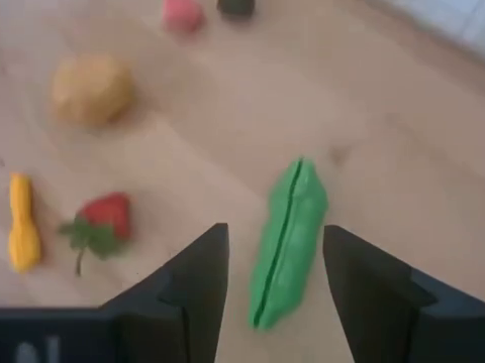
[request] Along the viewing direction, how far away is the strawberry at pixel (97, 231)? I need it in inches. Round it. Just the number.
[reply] 8
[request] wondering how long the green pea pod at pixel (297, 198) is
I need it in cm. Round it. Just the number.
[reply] 9
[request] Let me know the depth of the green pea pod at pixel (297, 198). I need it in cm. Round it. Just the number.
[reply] 19
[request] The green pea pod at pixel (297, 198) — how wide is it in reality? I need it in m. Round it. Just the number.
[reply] 0.03
